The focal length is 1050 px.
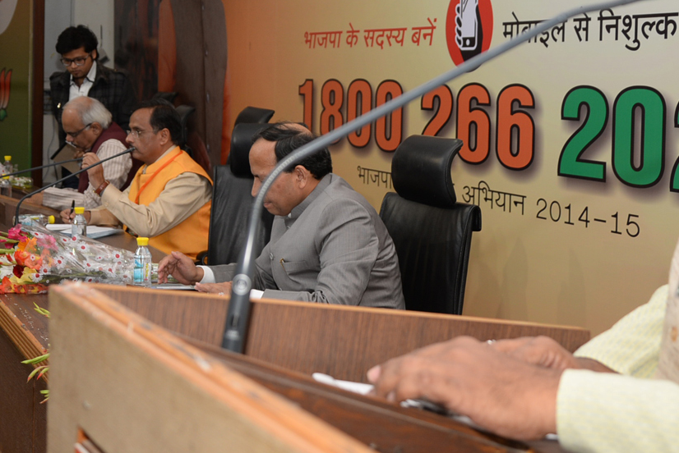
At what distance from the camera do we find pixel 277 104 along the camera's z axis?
4.60 m

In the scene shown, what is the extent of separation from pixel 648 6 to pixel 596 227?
0.59 m

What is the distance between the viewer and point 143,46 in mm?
6351

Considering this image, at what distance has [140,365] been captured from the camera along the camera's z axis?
3.07 ft

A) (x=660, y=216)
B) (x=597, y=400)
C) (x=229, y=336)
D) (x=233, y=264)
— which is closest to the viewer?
(x=597, y=400)

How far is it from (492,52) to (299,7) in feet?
10.9

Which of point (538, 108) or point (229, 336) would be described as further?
point (538, 108)

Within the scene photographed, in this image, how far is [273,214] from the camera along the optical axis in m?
3.43

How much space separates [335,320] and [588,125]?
5.47 feet

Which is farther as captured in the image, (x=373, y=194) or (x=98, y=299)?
(x=373, y=194)

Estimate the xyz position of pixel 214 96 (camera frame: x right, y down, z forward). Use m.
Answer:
(-0.63, -0.66, 5.27)

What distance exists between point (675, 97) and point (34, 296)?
6.01 ft

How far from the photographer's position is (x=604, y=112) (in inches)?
108

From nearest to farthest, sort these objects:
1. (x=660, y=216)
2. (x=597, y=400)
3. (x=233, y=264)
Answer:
(x=597, y=400) < (x=660, y=216) < (x=233, y=264)

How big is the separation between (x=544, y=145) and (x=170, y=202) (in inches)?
67.9

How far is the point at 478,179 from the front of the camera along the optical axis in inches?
128

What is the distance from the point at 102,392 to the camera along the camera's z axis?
3.44 feet

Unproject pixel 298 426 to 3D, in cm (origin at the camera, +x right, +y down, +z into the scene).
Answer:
(-3, 13, 71)

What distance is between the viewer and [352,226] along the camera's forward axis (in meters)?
2.83

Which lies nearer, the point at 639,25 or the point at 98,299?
the point at 98,299

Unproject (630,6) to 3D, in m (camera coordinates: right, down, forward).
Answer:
(0.74, -0.56, 2.66)

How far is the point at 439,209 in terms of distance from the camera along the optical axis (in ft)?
9.30

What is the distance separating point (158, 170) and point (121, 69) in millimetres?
2646
